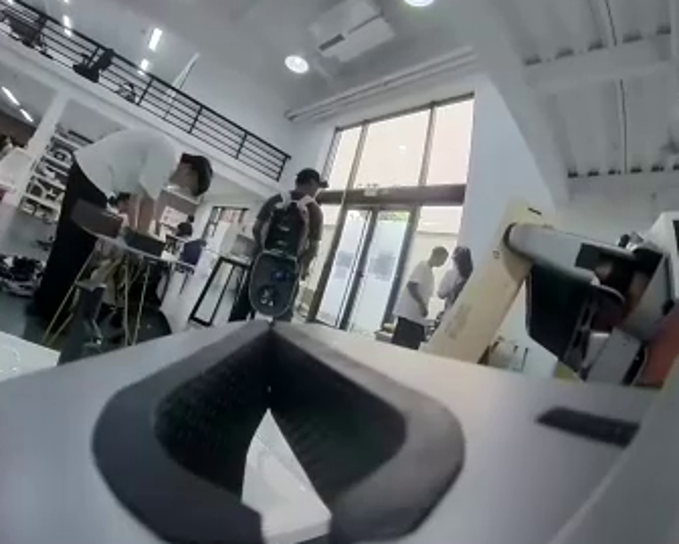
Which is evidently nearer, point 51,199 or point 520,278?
point 520,278

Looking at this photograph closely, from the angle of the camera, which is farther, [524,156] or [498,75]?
[524,156]

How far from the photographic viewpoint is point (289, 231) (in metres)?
2.184

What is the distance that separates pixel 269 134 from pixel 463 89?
4.412 m

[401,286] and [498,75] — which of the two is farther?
[401,286]

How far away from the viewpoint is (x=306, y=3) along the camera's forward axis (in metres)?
4.244

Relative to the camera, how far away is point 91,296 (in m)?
0.416

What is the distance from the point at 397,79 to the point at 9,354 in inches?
234.66

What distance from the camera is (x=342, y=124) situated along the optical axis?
20.168ft

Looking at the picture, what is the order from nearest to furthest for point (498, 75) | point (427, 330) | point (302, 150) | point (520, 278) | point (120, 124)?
point (520, 278), point (498, 75), point (427, 330), point (120, 124), point (302, 150)

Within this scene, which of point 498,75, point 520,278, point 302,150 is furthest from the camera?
point 302,150

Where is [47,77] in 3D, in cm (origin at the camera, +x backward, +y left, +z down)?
(-305.0, 512.7, -314.6)

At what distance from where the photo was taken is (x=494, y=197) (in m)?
3.818

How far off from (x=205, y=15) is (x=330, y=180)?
4689 millimetres

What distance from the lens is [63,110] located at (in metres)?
3.649

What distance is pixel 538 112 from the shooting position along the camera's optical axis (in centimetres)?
204.7

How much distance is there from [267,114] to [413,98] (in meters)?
3.530

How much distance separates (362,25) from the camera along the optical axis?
13.531 ft

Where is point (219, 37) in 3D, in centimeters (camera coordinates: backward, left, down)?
(-503.6, 252.0, -514.0)

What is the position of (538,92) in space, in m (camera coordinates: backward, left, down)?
(-1.856, -1.522, -1.167)

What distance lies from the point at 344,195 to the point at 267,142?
249.8 cm

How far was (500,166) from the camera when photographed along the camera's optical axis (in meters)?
3.832

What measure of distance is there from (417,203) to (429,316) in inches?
85.18
